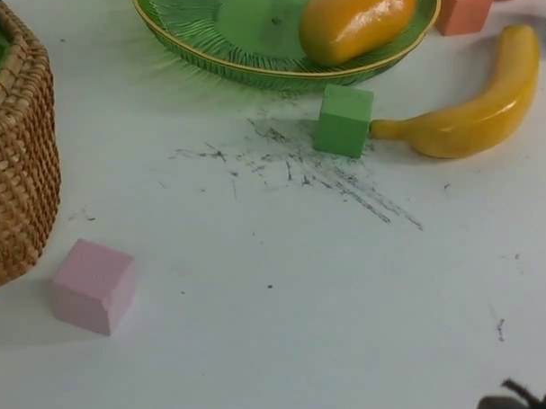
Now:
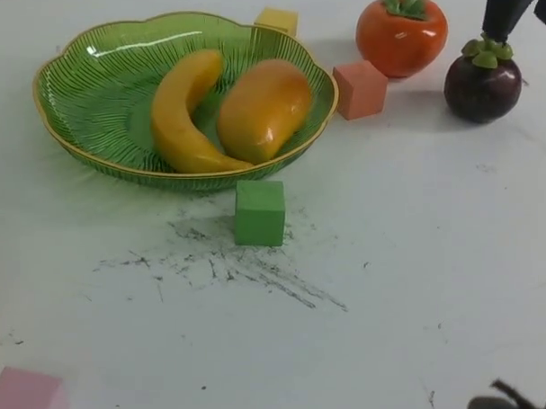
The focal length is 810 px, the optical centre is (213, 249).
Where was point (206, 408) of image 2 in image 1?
[270, 306]
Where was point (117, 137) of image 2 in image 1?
[203, 27]
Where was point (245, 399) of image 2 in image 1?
[310, 302]
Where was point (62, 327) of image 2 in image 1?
[134, 210]
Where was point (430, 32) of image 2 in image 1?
out of view
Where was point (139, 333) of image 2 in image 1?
[210, 225]
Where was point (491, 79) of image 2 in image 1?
out of view
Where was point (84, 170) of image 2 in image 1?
[167, 57]
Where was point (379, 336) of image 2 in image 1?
[452, 258]
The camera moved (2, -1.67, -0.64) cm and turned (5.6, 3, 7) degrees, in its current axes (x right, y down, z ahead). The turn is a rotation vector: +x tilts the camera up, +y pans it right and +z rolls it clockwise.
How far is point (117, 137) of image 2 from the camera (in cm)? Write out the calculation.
Same point in image 1: (203, 27)
Lens distortion: small
With the camera's turn undone = (203, 27) rotated by (-5.6, -3, -7) degrees = (140, 115)
Parallax in x = 140 - 117 = 23 px
Pixels from centre = 140 - 213 = -73 px
Depth = (focal length * move right - pixels from centre * move ahead) / parallax = (810 * 2 - (-73) * (-0.64)) / 23 = (1620 - 46.72) / 23 = 1573.28 / 23 = 68.4 cm
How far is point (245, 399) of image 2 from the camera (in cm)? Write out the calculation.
Same point in image 1: (310, 302)
Lens distortion: small
With the camera's turn undone = (310, 302) rotated by (-5.6, -3, -7) degrees = (279, 372)
Parallax in x = 279 - 245 = 34 px
Pixels from centre = 279 - 213 = 66 px
Depth = (focal length * move right - pixels from centre * move ahead) / parallax = (810 * 2 - 66 * (-0.64)) / 34 = (1620 - (-42.24)) / 34 = 1662.24 / 34 = 48.9 cm
